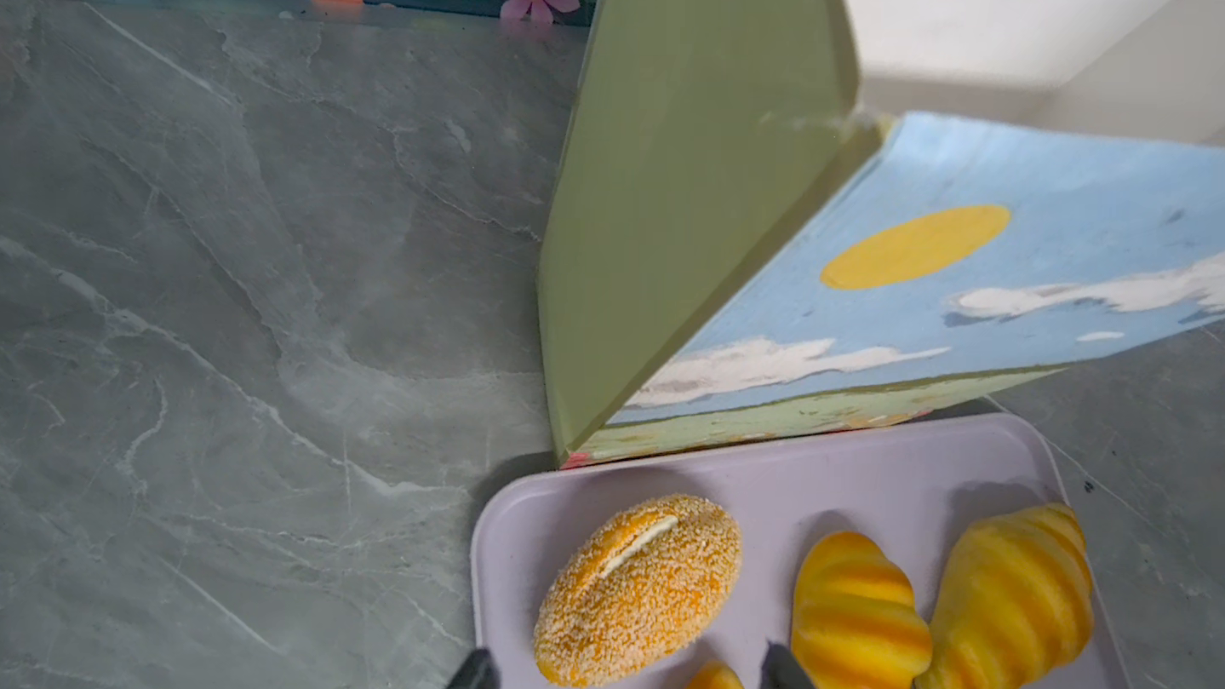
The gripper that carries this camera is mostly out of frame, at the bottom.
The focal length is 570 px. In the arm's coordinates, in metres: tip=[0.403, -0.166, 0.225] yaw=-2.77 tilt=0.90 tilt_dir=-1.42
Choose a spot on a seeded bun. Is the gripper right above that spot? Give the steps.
Seeded bun: pixel (641, 590)
Going straight down, the gripper lands at: (514, 639)
Offset right in the image ≈ 0.049 m
Offset up in the image ≈ 0.018 m
Image right, in the arm's axes = (cos(yaw), sin(yaw)) = (cos(-2.77), sin(-2.77)) = (-0.932, -0.363)
Image up, in the arm's axes = (-sin(yaw), cos(yaw)) = (0.363, -0.932)
Move = offset right * image right + offset up * image up = 0.049 * (-0.932, -0.363) + 0.018 * (0.363, -0.932) = (-0.039, -0.035) m
Goal = tip + move = (0.403, -0.166) + (-0.039, -0.035) = (0.364, -0.201) m
Distance to move = sqrt((-0.039)^2 + (-0.035)^2) = 0.052 m
Lined up (within 0.02 m)? 0.052 >= 0.02, so no
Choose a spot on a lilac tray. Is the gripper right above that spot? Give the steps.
Lilac tray: pixel (901, 484)
Going straight down, the gripper lands at: (514, 639)
Offset right in the image ≈ 0.235 m
Offset up in the image ≈ 0.078 m
Image right, in the arm's axes = (cos(yaw), sin(yaw)) = (cos(-2.77), sin(-2.77)) = (-0.932, -0.363)
Image up, in the arm's axes = (-sin(yaw), cos(yaw)) = (0.363, -0.932)
Move = offset right * image right + offset up * image up = 0.235 * (-0.932, -0.363) + 0.078 * (0.363, -0.932) = (-0.191, -0.158) m
Goal = tip + move = (0.403, -0.166) + (-0.191, -0.158) = (0.212, -0.324) m
Distance to move = sqrt((-0.191)^2 + (-0.158)^2) = 0.248 m
Lined up (within 0.02 m)? 0.248 >= 0.02, so no
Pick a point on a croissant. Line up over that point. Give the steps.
Croissant: pixel (862, 643)
Going straight down, the gripper lands at: (514, 639)
Offset right in the image ≈ 0.165 m
Offset up in the image ≈ -0.004 m
Image right, in the arm's axes = (cos(yaw), sin(yaw)) = (cos(-2.77), sin(-2.77)) = (-0.932, -0.363)
Image up, in the arm's axes = (-sin(yaw), cos(yaw)) = (0.363, -0.932)
Move = offset right * image right + offset up * image up = 0.165 * (-0.932, -0.363) + (-0.004) * (0.363, -0.932) = (-0.155, -0.056) m
Goal = tip + move = (0.403, -0.166) + (-0.155, -0.056) = (0.248, -0.222) m
Distance to move = sqrt((-0.155)^2 + (-0.056)^2) = 0.165 m
Lined up before moving (within 0.02 m)? 0.165 >= 0.02, so no
